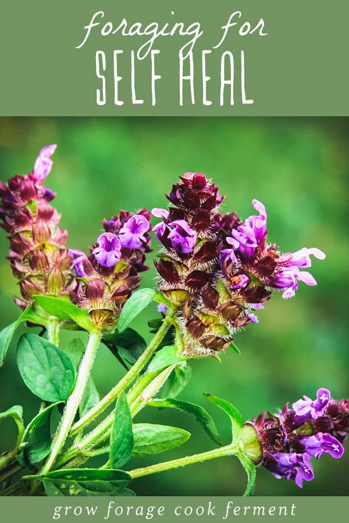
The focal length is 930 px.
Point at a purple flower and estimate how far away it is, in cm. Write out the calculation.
Pixel: (250, 232)
Edge pixels: (241, 255), (262, 203)
Apparent size = sqrt((262 - 241)^2 + (255 - 203)^2) = 56 px
Real size: about 1.2 cm
Distance from the camera = focal length * real size / apparent size = 930 * 1.2 / 56 = 19.9 cm
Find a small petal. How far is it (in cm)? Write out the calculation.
Pixel: (43, 163)
Edge pixels: (37, 182), (50, 145)
Apparent size = sqrt((50 - 37)^2 + (182 - 145)^2) = 39 px
Real size: about 1.0 cm
Distance from the camera = focal length * real size / apparent size = 930 * 1.0 / 39 = 23.8 cm
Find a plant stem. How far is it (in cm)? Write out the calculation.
Pixel: (72, 401)
Edge pixels: (43, 474), (98, 333)
Apparent size = sqrt((98 - 43)^2 + (474 - 333)^2) = 151 px
Real size: about 3.3 cm
Distance from the camera = focal length * real size / apparent size = 930 * 3.3 / 151 = 20.3 cm
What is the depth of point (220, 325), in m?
0.200
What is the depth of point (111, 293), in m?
0.212
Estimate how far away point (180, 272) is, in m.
0.202
